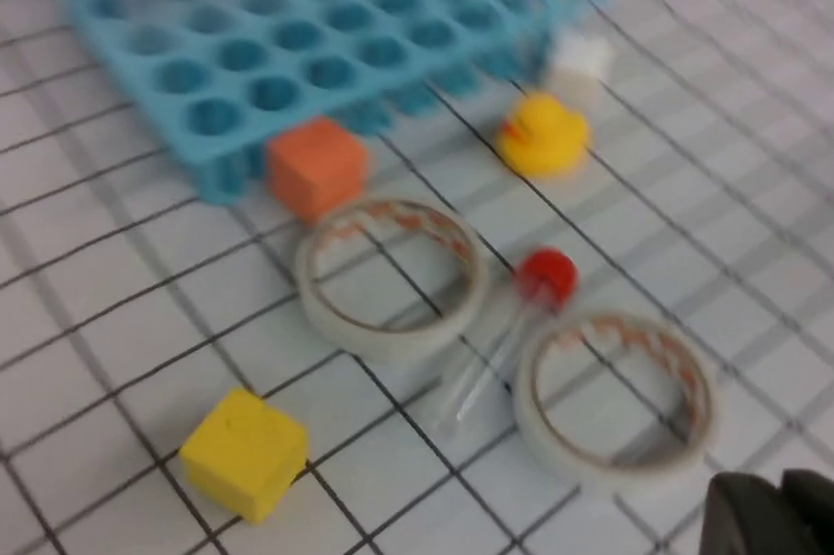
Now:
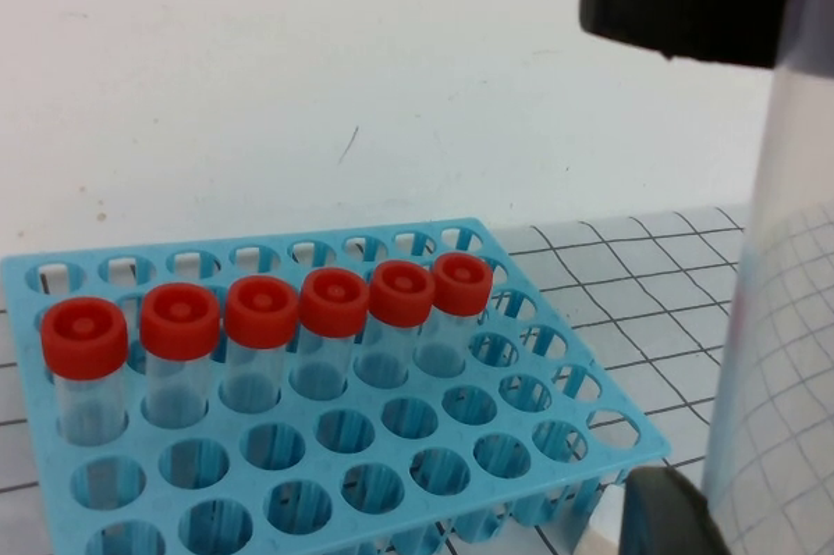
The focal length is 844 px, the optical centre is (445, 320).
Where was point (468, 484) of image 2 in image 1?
[454, 39]
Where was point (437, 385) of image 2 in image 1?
out of view
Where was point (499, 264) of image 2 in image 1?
out of view
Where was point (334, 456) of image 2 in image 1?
[344, 34]
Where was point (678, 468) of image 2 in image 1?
[621, 21]
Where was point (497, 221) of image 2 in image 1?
out of view
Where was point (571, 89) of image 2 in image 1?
out of view
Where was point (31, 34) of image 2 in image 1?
out of view
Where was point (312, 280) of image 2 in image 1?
out of view
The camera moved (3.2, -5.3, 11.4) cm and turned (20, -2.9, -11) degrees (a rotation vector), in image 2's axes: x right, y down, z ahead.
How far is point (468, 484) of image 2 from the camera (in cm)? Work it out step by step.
Match in image 1: (454, 39)
Lens distortion: small
With the camera's turn undone = (454, 39) rotated by (-20, 2.9, 11) degrees = (519, 352)
Parallax in y = 352 - 484 = -132 px
Pixels from centre = 352 - 320 = 32 px
Depth = (focal length · move down - pixels from centre · move ahead) / parallax = (844 · (-5.3) - 32 · 11.4) / (-132) = (-4473.2 - 364.8) / (-132) = -4838 / (-132) = 36.7 cm
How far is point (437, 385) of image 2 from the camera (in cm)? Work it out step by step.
Match in image 1: out of view, so can't triangulate
Depth by eye ≈ 41.9 cm
